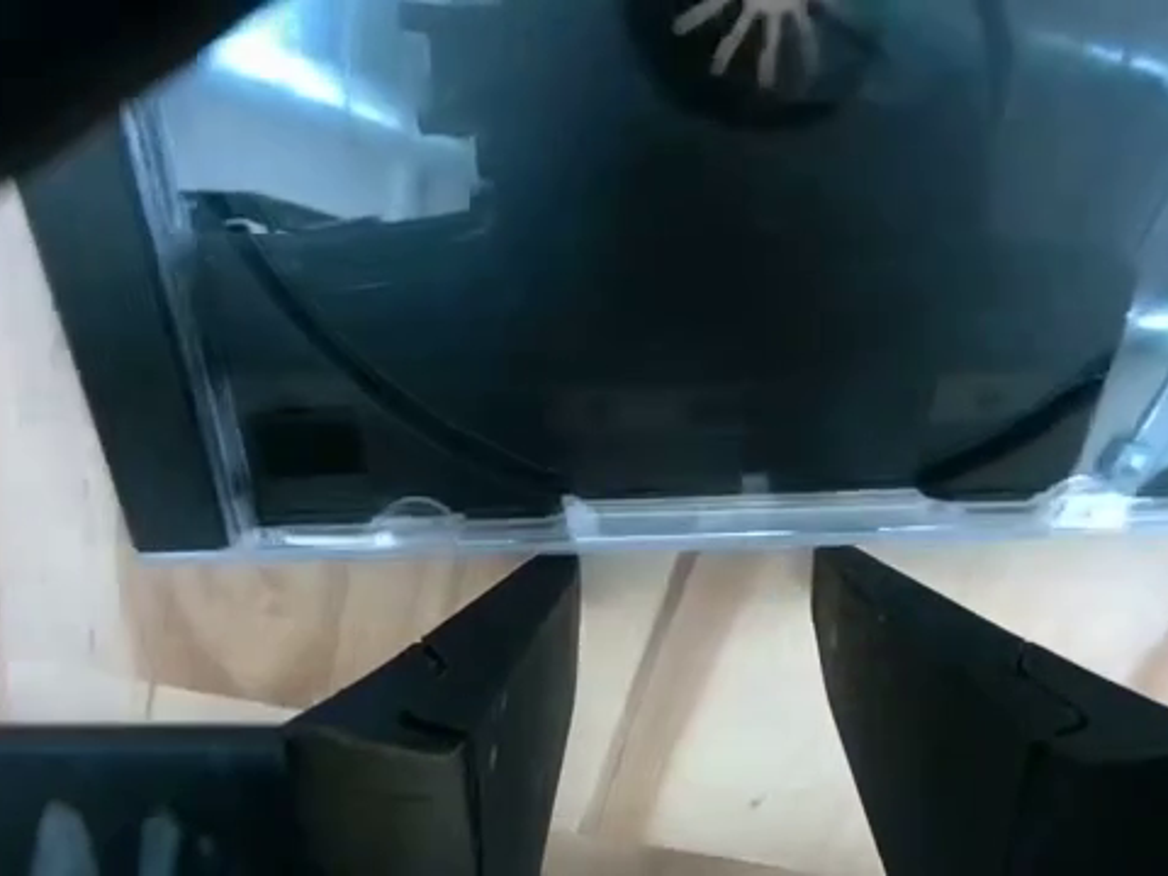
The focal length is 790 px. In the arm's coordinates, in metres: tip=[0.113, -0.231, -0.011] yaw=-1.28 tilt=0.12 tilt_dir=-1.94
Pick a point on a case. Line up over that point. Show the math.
Case: pixel (553, 276)
Going straight down, the gripper lands at: (695, 553)
Error right in the picture ≈ -0.019 m
Error up in the picture ≈ 0.041 m
Picture right, in the arm's axes = (cos(yaw), sin(yaw)) = (cos(-1.28), sin(-1.28)) = (0.287, -0.958)
Picture up, in the arm's axes = (-sin(yaw), cos(yaw)) = (0.958, 0.287)
Move = error right · picture right + error up · picture up = -0.019 · (0.287, -0.958) + 0.041 · (0.958, 0.287) = (0.034, 0.030) m
Target = tip + move = (0.113, -0.231) + (0.034, 0.030) = (0.147, -0.201) m
Distance to move = √(0.034² + 0.030²) = 0.045 m
Lined up already (within 0.02 m)? 0.045 ≥ 0.02, so no
